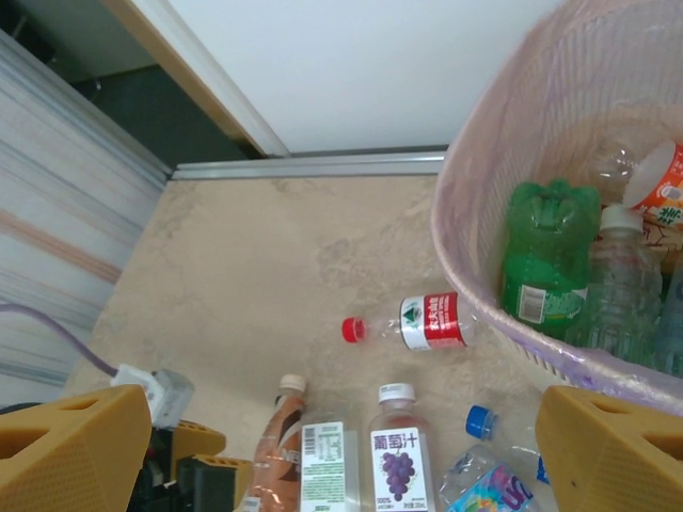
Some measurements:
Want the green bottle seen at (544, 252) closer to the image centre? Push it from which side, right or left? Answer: Right
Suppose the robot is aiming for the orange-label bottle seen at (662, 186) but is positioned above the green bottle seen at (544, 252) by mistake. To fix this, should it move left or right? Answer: Right
